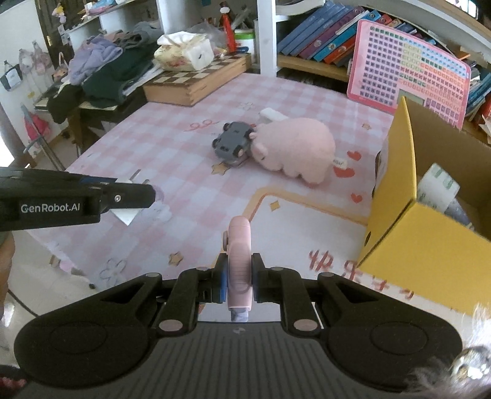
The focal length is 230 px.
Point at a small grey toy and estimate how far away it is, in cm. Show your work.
Location: (232, 144)
Edge pixels: (217, 138), (250, 147)
Span in the image = sqrt((250 - 217)^2 + (147 - 138)^2) = 34 px
True span ≈ 4.7 cm
Distance from the camera = focal length * true span / span in the image = 230 * 4.7 / 34 = 31.8 cm
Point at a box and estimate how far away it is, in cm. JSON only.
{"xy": [416, 248], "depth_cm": 14.5}
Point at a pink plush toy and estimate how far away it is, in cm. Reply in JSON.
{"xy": [299, 146], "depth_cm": 25.8}
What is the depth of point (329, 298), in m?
0.07
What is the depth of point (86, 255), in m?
0.24
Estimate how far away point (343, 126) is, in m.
0.38
